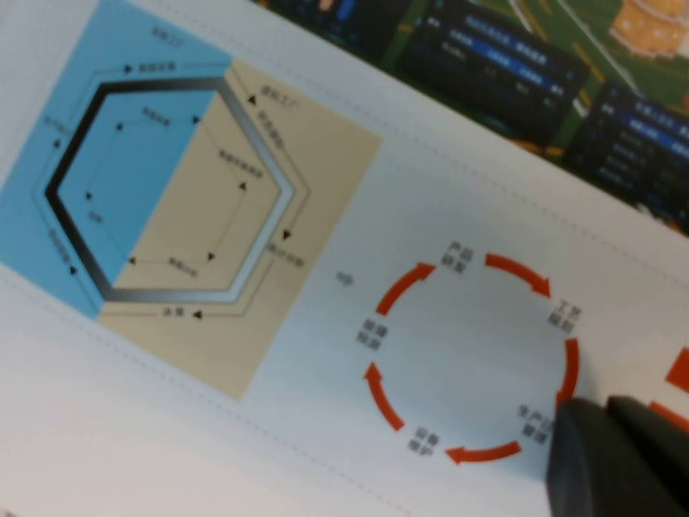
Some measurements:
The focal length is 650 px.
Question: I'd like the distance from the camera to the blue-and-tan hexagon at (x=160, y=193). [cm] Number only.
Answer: 13.7

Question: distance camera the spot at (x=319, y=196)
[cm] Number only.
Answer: 13.2

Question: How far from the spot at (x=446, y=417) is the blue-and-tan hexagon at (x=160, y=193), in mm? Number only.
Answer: 74

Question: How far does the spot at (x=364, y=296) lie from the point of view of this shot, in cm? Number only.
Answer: 13.0

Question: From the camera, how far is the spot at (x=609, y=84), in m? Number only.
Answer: 0.127

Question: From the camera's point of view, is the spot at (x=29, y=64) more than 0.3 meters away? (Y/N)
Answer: N.

